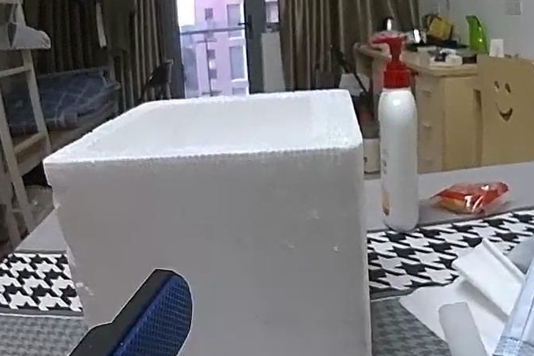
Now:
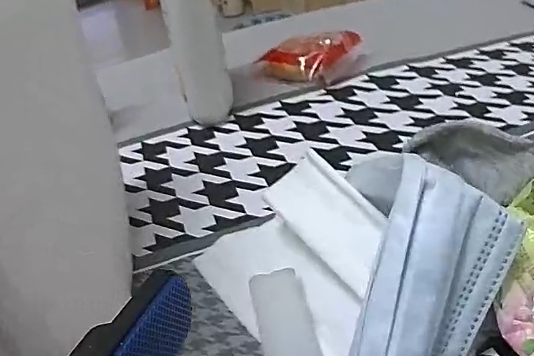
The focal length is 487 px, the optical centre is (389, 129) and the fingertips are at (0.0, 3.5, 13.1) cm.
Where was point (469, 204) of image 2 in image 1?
out of view
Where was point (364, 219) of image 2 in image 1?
[513, 278]
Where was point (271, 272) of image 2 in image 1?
[453, 303]
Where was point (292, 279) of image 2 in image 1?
[466, 308]
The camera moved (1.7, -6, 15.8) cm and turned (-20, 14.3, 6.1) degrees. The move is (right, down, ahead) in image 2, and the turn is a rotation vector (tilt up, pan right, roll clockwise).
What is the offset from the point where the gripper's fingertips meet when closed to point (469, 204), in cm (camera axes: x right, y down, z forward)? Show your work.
In image 1: out of view, so can't triangulate
Depth ≈ 15.6 cm
Right of the camera = (x - centre x) * depth / focal length = (469 - 389) * 15.6 / 487 = 2.6 cm
Down from the camera = (y - centre y) * depth / focal length = (204 - 129) * 15.6 / 487 = 2.4 cm
Offset = (right, down, depth) - fingertips = (2.6, 2.4, 15.6) - (0.0, 3.5, 13.1) = (2.6, -1.1, 2.5) cm
Between the fingers? no
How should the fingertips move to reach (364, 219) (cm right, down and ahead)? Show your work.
In image 1: (513, 278)
Lens distortion: too large to triangulate
Depth ≈ 21.1 cm
Right of the camera = (x - centre x) * depth / focal length = (364 - 389) * 21.1 / 487 = -1.1 cm
Down from the camera = (y - centre y) * depth / focal length = (219 - 129) * 21.1 / 487 = 3.9 cm
Offset = (right, down, depth) - fingertips = (-1.1, 3.9, 21.1) - (0.0, 3.5, 13.1) = (-1.1, 0.4, 8.0) cm
Between the fingers? no
